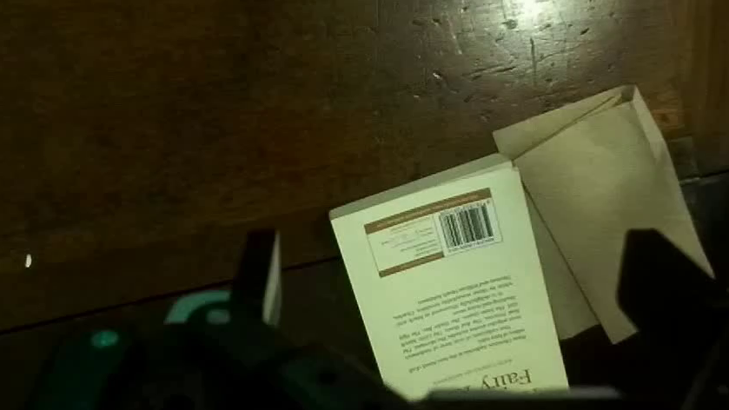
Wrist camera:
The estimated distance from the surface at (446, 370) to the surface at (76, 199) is 28.3 cm.
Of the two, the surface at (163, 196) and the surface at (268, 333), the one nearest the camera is the surface at (268, 333).
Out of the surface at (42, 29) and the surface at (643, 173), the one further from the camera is the surface at (643, 173).
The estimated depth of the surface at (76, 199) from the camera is 41.8 cm.
